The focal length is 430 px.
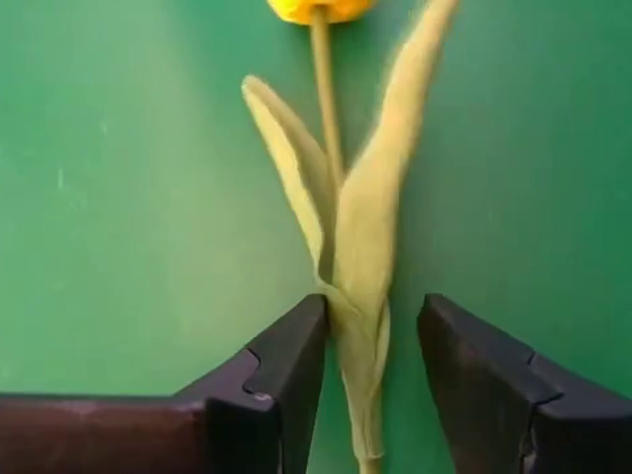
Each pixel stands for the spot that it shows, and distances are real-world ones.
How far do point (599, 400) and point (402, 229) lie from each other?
2.37 inches

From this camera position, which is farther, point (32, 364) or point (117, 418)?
point (32, 364)

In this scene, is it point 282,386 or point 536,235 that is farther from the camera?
point 536,235

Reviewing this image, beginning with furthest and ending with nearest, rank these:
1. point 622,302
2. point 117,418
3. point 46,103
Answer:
point 46,103 > point 622,302 > point 117,418

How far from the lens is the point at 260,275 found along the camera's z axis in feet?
0.364

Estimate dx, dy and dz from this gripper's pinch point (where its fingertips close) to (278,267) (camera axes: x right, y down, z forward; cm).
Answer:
(-2.1, -1.3, 0.2)

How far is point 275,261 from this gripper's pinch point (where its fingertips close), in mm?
26

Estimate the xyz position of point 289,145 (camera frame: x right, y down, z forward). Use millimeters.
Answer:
(-7, -23, 108)

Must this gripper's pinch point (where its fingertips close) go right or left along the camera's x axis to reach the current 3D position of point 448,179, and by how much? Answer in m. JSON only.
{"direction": "right", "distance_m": 0.023}

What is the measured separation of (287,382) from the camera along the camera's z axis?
6.3 centimetres

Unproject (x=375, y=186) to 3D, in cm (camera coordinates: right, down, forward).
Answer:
(1.5, -1.3, 10.6)

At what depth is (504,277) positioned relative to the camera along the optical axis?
10.4 centimetres

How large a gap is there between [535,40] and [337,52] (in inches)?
2.12

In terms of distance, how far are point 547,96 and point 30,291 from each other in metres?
0.149

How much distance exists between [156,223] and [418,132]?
73 millimetres

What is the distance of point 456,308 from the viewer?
0.294 ft

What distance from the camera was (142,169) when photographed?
11.7 centimetres

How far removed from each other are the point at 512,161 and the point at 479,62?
0.029 meters

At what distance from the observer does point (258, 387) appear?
0.201 feet

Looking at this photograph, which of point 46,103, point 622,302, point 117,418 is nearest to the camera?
point 117,418

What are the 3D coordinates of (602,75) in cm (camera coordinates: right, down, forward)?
(7.6, -4.3, 11.1)

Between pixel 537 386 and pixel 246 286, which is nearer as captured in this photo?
pixel 537 386

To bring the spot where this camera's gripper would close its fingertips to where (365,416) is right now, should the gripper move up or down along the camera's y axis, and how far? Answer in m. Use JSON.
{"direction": "down", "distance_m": 0.022}

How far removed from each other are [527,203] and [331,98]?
5.8 centimetres

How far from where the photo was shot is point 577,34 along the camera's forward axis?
0.114m

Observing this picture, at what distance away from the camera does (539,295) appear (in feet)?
0.336

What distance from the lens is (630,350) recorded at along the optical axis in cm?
9.8
